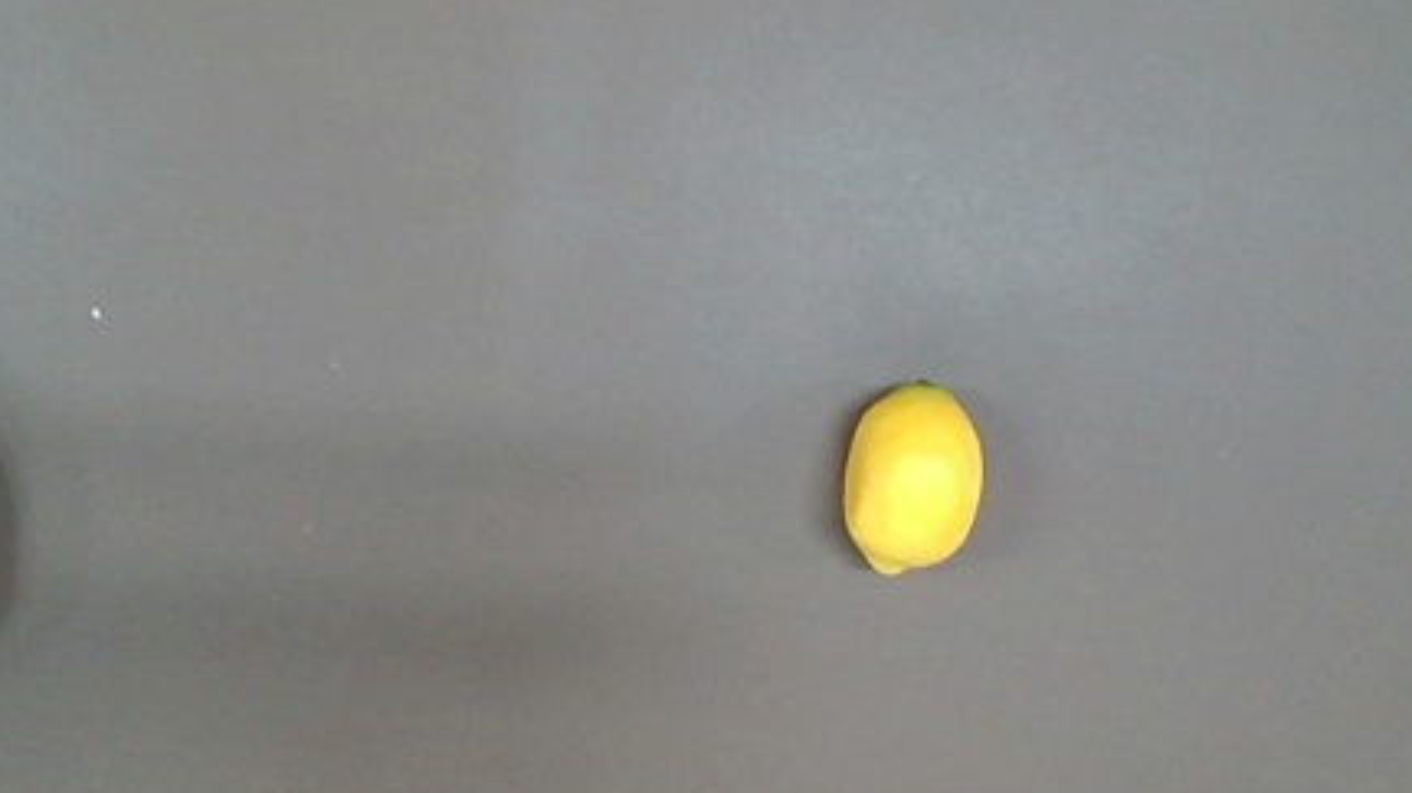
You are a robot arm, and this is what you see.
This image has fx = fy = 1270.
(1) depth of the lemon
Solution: ~57.5 centimetres
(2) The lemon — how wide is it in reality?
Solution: ~6.5 centimetres
